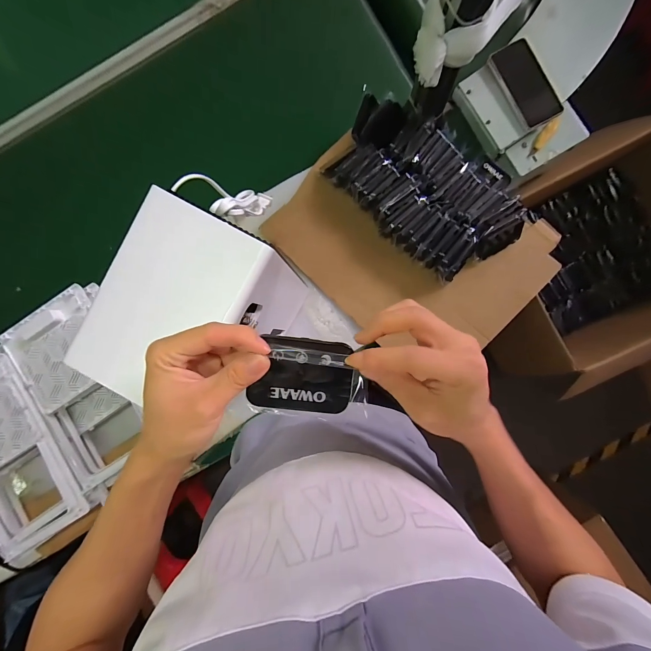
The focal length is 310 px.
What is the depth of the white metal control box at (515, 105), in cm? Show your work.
Endpoints: (469, 123), (545, 74)
True size: about 17.7 cm
Size in the image = sqrt((545 - 469)^2 + (123 - 74)^2) = 90 px
Distance = focal length * true size / size in the image = 310 * 17.7 / 90 = 61.0 cm
